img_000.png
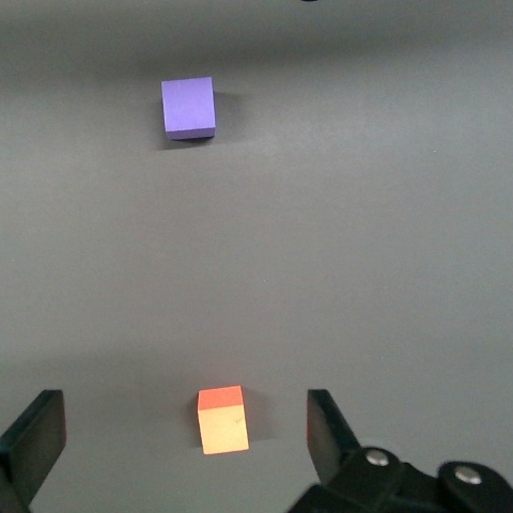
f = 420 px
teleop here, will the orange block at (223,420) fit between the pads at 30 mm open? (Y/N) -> N.
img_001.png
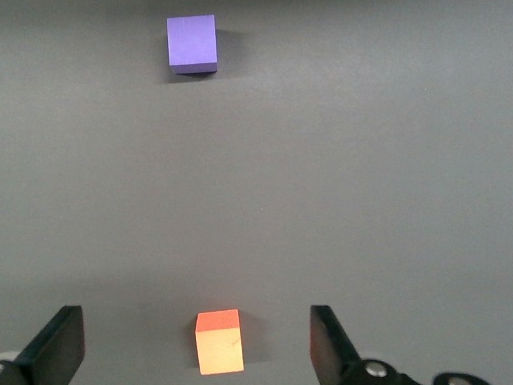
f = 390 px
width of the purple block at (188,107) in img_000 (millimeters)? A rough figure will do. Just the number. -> 63
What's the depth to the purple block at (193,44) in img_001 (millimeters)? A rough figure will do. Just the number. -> 498
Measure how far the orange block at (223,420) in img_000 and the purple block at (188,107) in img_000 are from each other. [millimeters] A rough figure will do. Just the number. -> 403
